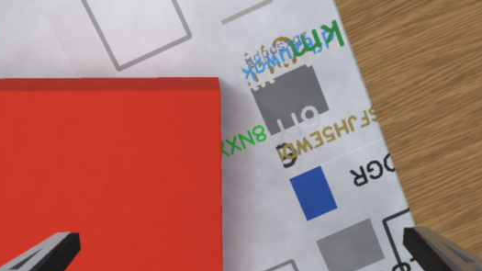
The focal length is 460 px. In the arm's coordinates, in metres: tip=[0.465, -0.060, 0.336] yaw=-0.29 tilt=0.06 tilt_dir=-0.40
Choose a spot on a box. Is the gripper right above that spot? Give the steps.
Box: at (96, 186)
Going straight down, the gripper lands at: (221, 108)
Gap right in the image: about -0.079 m
Gap up in the image: about -0.032 m
Image right, in the arm's axes = (cos(yaw), sin(yaw)) = (cos(-0.29), sin(-0.29)) = (0.958, -0.286)
Image up, in the arm's axes = (-sin(yaw), cos(yaw)) = (0.286, 0.958)
Move = gap right * image right + gap up * image up = -0.079 * (0.958, -0.286) + (-0.032) * (0.286, 0.958) = (-0.085, -0.008) m
Target = tip + move = (0.465, -0.060) + (-0.085, -0.008) = (0.380, -0.068) m
Distance to move = sqrt((-0.085)^2 + (-0.008)^2) = 0.085 m
Lined up (within 0.02 m)? 0.085 >= 0.02, so no
